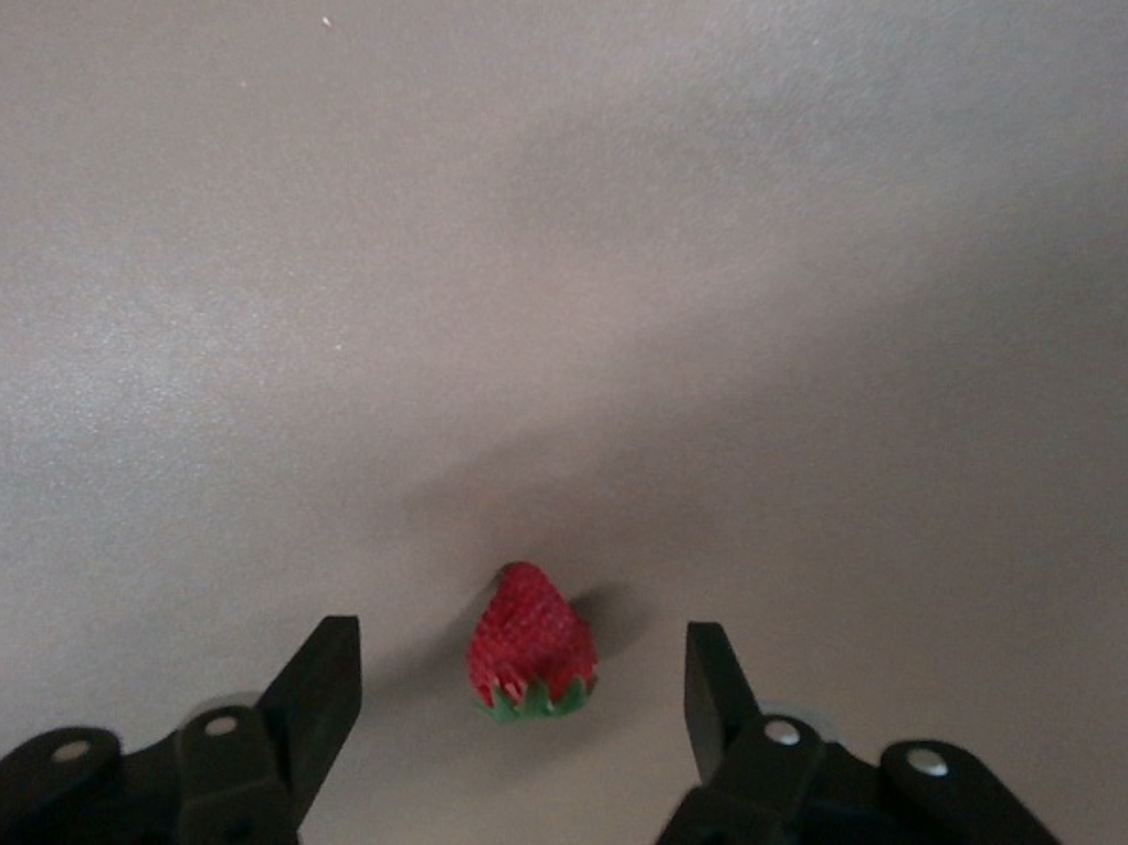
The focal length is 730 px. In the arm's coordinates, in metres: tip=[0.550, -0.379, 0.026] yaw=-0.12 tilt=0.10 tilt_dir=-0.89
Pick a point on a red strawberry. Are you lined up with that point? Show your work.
Red strawberry: pixel (530, 655)
Spot straight below the gripper: (521, 658)
Error right in the picture ≈ 0.002 m
Error up in the picture ≈ 0.000 m
Picture right, in the arm's axes = (cos(yaw), sin(yaw)) = (cos(-0.12), sin(-0.12)) = (0.993, -0.120)
Picture up, in the arm's axes = (-sin(yaw), cos(yaw)) = (0.120, 0.993)
Move = error right * picture right + error up * picture up = 0.002 * (0.993, -0.120) + 0.000 * (0.120, 0.993) = (0.002, 0.000) m
Goal = tip + move = (0.550, -0.379) + (0.002, 0.000) = (0.552, -0.379) m
Length of the move = sqrt(0.002^2 + 0.000^2) = 0.002 m
Lined up (within 0.02 m)? 0.002 < 0.02, so yes
